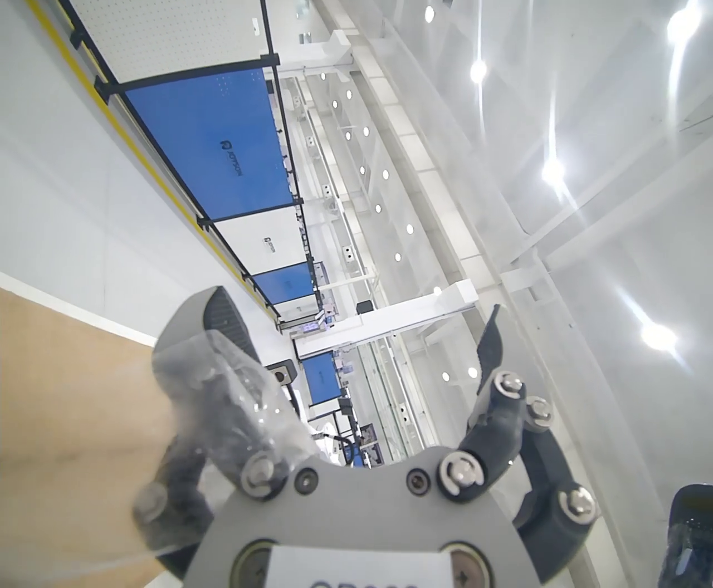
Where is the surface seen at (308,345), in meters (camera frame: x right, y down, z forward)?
(-1.273, 1.209, 6.198)

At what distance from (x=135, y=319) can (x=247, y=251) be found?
7.298 feet

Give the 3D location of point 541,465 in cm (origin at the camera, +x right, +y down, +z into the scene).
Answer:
(4.9, 4.7, 6.9)

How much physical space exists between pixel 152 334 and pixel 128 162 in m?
1.213

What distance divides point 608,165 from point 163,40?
447.6 centimetres

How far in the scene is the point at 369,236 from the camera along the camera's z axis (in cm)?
762.0

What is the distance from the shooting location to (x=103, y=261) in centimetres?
132.7

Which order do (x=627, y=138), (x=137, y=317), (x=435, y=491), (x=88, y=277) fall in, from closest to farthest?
(x=435, y=491) → (x=88, y=277) → (x=137, y=317) → (x=627, y=138)

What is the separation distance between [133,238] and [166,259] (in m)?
0.370

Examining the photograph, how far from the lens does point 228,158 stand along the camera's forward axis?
89.79 inches

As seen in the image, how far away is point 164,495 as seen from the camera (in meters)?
0.062

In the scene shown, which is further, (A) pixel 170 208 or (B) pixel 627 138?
(B) pixel 627 138

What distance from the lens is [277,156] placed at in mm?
2381

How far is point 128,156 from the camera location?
1.763 meters

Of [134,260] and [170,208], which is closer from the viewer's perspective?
[134,260]

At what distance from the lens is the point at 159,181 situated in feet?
6.969

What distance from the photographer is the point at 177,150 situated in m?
2.092

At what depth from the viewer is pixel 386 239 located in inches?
296.73

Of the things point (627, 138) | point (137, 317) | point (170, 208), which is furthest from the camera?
point (627, 138)

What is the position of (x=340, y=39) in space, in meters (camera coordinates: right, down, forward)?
(-0.563, -6.127, 6.096)

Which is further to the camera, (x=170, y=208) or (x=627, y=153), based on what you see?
(x=627, y=153)

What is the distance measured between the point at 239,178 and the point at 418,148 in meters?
4.698

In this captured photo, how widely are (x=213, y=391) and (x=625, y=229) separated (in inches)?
177.34
